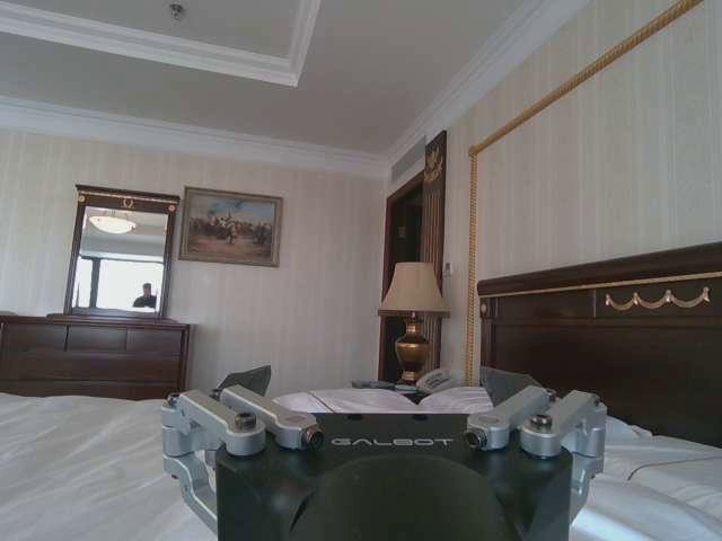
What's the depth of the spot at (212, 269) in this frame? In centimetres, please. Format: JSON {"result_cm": 359.3}
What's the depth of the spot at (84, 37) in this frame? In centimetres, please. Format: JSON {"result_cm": 256.3}
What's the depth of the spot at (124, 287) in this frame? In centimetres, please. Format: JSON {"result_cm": 337.5}
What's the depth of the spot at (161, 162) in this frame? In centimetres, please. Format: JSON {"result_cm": 356.3}
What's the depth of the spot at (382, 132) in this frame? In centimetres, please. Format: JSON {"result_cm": 358.4}
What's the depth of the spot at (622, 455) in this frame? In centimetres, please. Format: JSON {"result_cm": 93.4}
